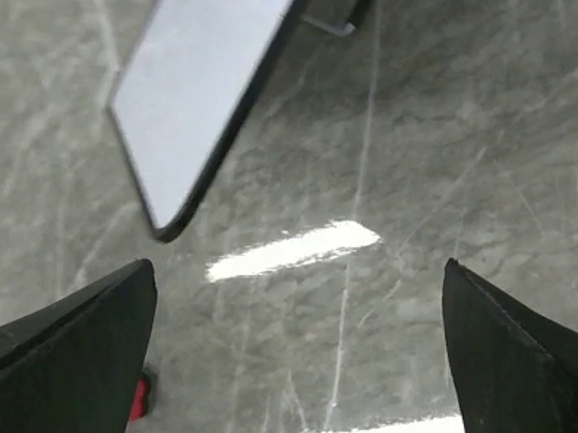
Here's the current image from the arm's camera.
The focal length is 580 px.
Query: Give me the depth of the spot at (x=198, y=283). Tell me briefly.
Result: Somewhere near 47.1 cm.
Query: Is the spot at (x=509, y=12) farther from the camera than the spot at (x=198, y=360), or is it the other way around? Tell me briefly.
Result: That's the spot at (x=198, y=360).
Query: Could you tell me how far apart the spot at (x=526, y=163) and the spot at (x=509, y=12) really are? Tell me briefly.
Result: Estimated: 10.2 cm.
